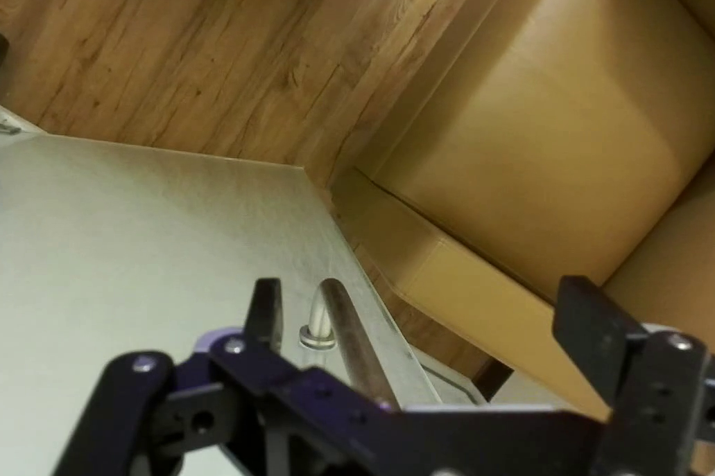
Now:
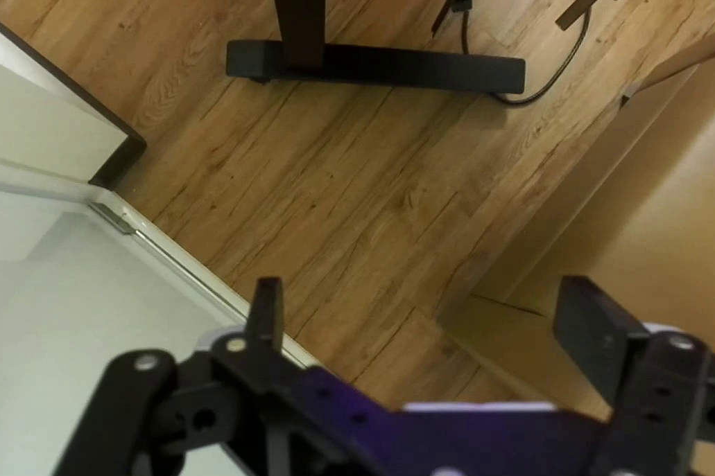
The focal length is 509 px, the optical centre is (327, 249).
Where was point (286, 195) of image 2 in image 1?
[169, 83]
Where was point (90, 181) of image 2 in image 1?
out of view
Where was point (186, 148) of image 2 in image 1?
[52, 42]
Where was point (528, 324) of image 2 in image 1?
[383, 205]
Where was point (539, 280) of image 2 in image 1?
[397, 161]
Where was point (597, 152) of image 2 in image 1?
[462, 19]
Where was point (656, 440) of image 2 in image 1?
on the gripper
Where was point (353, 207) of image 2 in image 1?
[238, 90]
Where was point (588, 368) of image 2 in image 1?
on the gripper
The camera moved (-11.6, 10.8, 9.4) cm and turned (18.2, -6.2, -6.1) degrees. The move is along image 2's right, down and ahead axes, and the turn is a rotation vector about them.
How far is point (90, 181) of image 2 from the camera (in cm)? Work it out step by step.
Same point in image 1: out of view, so can't triangulate
Depth ≈ 109.3 cm
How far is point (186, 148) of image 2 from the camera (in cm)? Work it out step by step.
Same point in image 1: (52, 42)
Lens distortion: small
Without the rotation = (52, 42) rotated by (-18.2, 6.2, 6.1) degrees = (150, 198)
Disparity in y = 198 − 148 = 50 px
Pixels from centre = 198 − 249 = -51 px
Depth = (focal length × move down − pixels from centre × move ahead) / disparity = (509 × 10.8 − (-51) × 9.4) / 50 = (5497.2 − (-479.4)) / 50 = 5976.6 / 50 = 119.5 cm
